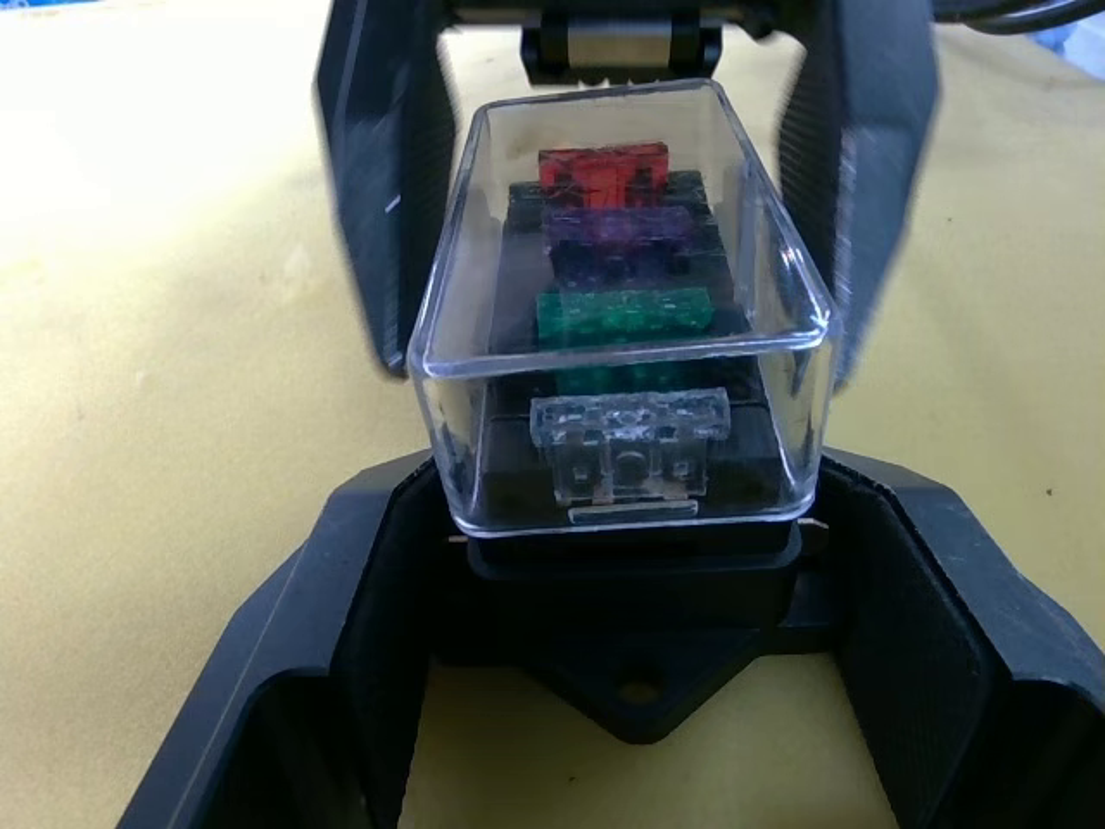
The breadth of the cover is about 1.6 in.
From the viewpoint of this photo, the cover is 2.8 in away.
